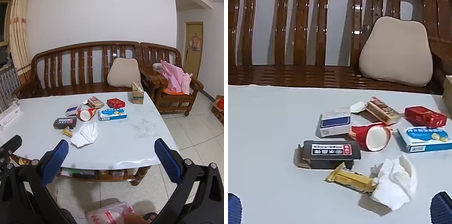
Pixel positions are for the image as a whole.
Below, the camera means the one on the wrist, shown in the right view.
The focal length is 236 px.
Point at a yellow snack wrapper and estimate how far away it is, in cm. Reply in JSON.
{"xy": [351, 179], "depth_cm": 35.0}
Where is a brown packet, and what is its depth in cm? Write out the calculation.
Pixel: (382, 108)
Endpoints: (368, 101), (396, 121)
Size in pixels = sqrt((396 - 368)^2 + (121 - 101)^2) = 34 px
Real size ≈ 7.5 cm
Depth = focal length * real size / size in pixels = 236 * 7.5 / 34 = 52.1 cm
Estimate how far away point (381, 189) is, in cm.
30.9
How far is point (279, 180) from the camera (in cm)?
36.8
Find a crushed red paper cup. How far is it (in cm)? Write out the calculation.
Pixel: (372, 137)
Endpoints: (355, 140), (391, 135)
Size in pixels = sqrt((391 - 355)^2 + (140 - 135)^2) = 36 px
Real size ≈ 6.8 cm
Depth = focal length * real size / size in pixels = 236 * 6.8 / 36 = 44.6 cm
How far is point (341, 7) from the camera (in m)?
1.333
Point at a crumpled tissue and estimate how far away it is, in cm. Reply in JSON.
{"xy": [393, 183], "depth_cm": 32.5}
